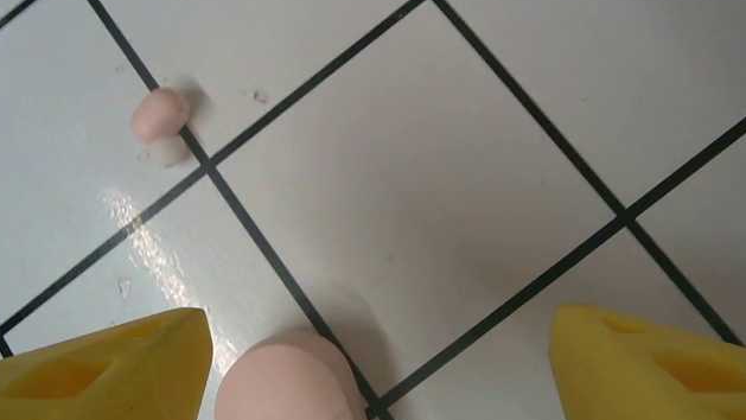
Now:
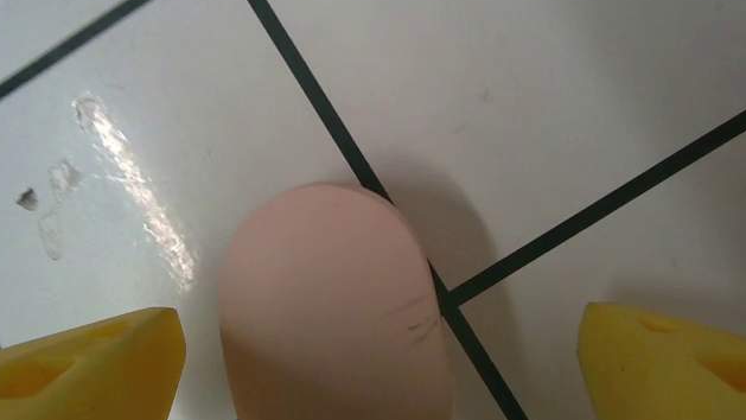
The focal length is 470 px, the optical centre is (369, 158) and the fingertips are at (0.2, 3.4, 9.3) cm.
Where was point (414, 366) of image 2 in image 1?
out of view
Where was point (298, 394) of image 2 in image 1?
out of view
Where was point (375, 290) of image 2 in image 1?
[313, 411]
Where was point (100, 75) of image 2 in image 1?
[133, 261]
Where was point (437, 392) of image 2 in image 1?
out of view
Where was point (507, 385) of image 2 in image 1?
out of view
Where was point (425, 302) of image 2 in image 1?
[344, 418]
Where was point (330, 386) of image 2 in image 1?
out of view
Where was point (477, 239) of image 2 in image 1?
[392, 359]
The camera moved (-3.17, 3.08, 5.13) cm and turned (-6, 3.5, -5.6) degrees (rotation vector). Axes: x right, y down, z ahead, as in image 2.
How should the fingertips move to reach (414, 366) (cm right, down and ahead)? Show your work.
In image 1: out of view, so can't triangulate
Estimated depth ≈ 8.5 cm
Right of the camera = (x - centre x) * depth / focal length = (414 - 369) * 8.5 / 470 = 0.8 cm
Down from the camera = (y - centre y) * depth / focal length = (366 - 158) * 8.5 / 470 = 3.8 cm
From the fingertips = (right, down, depth) - fingertips = (0.8, 3.8, 8.5) - (0.2, 3.4, 9.3) = (0.6, 0.4, -0.8) cm
Would closing now pinch that exact spot? yes
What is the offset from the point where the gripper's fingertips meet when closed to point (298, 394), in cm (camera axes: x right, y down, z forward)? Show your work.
In image 1: out of view, so can't triangulate
Estimated depth ≈ 8.7 cm
Right of the camera = (x - centre x) * depth / focal length = (298 - 369) * 8.7 / 470 = -1.3 cm
Down from the camera = (y - centre y) * depth / focal length = (394 - 158) * 8.7 / 470 = 4.4 cm
From the fingertips = (right, down, depth) - fingertips = (-1.3, 4.4, 8.7) - (0.2, 3.4, 9.3) = (-1.5, 1.0, -0.6) cm
Would closing now pinch that exact spot? yes
